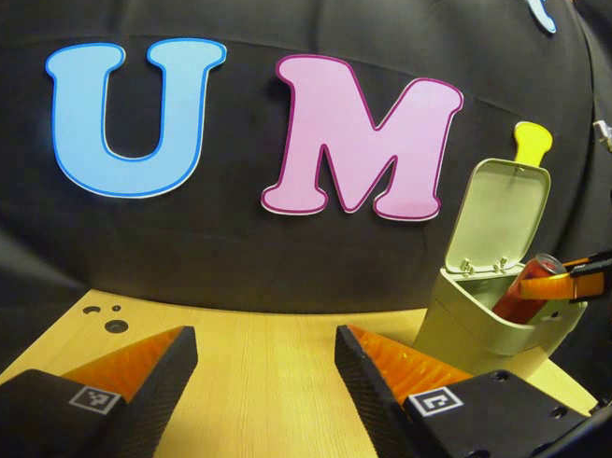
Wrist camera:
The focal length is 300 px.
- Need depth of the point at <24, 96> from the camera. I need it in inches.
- 12.3 in
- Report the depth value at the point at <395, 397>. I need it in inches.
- 3.4 in
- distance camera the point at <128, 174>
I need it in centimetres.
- 42.9 cm
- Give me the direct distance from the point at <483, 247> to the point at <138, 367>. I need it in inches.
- 19.2 in
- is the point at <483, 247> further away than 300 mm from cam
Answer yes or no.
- yes
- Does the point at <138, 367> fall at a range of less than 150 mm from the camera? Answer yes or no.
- yes
